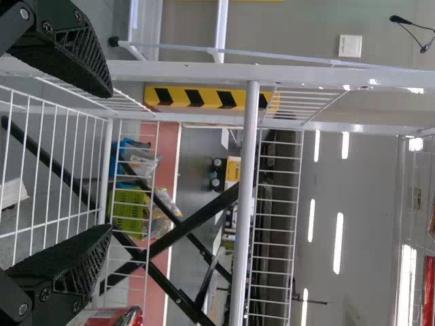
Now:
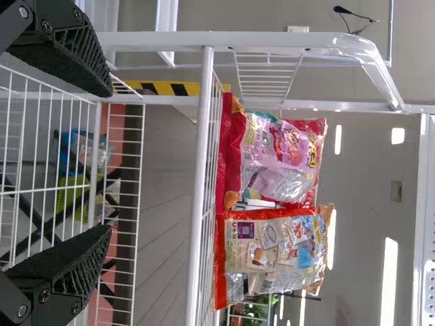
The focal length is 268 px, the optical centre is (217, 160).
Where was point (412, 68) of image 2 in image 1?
hidden
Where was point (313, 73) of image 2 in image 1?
hidden
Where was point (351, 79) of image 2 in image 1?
hidden
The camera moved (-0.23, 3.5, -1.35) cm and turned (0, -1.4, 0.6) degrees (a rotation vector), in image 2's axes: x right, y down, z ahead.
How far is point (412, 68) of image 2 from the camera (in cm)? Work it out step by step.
Match in image 1: hidden, so can't triangulate
Depth ≈ 140.4 cm
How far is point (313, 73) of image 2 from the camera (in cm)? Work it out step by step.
Match in image 1: hidden, so can't triangulate
Depth ≈ 149.2 cm
